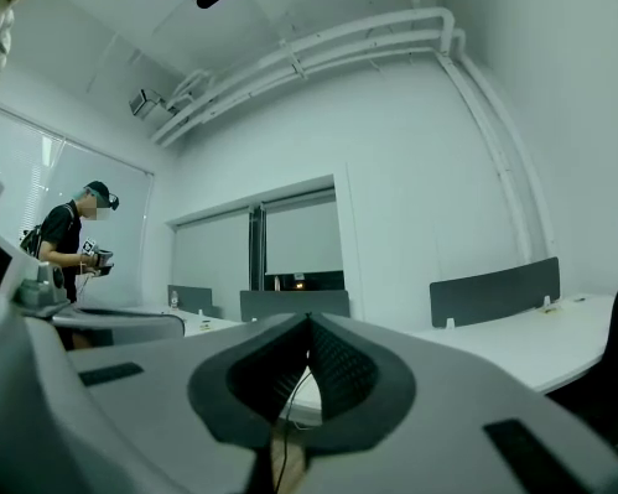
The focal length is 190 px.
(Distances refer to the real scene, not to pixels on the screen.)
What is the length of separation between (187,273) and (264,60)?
2250 mm

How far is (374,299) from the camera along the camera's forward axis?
105.9cm

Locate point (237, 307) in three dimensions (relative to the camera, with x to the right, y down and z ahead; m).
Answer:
(-0.639, 0.551, 1.613)

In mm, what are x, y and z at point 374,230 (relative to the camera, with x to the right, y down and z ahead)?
(397, -93, 1096)

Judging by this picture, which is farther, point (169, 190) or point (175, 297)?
point (169, 190)

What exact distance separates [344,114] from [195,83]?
1.667m

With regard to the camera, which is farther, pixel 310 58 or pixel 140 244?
pixel 140 244

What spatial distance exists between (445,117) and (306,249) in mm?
1431

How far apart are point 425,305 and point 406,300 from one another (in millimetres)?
110

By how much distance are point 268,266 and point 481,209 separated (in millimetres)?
1585

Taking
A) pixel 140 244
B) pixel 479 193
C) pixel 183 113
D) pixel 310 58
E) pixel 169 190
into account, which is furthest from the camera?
pixel 169 190

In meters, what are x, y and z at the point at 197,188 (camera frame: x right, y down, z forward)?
(-1.236, -0.618, 1.834)

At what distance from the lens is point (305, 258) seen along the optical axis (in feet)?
4.787

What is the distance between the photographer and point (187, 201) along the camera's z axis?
188.2 cm

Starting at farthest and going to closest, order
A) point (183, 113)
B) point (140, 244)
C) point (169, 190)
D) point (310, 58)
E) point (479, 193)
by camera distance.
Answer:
point (169, 190), point (140, 244), point (183, 113), point (310, 58), point (479, 193)

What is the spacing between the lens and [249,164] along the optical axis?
155.8cm

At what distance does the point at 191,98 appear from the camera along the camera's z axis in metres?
1.434

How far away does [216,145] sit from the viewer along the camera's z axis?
71.62 inches

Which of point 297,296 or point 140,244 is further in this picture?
point 140,244

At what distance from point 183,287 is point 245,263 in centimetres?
70.7

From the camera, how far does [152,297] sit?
1818 mm

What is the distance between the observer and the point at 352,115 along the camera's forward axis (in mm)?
1225

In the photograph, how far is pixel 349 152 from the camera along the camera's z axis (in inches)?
47.41
